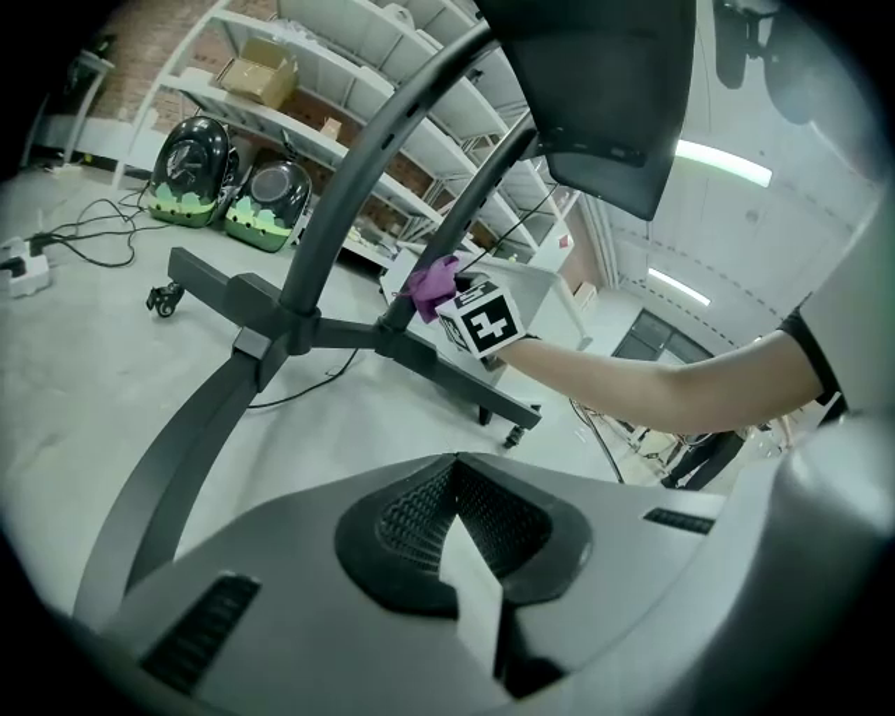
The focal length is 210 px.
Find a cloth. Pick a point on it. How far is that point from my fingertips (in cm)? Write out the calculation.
Where the fingertips would meet: at (465, 449), depth ≈ 11.0 cm
Cloth: at (431, 284), depth ≈ 32.9 cm
Forward = object depth - fingertip depth = 32.9 - 11.0 = 21.9 cm
Right of the fingertips ≈ -4.0 cm
Down from the fingertips ≈ -16.2 cm
Distance = sqrt(forward^2 + right^2 + down^2) = sqrt(21.9^2 + (-4.0)^2 + (-16.2)^2) = 27.5 cm
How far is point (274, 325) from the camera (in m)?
0.192
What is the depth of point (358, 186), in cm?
18.9
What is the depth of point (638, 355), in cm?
386.6
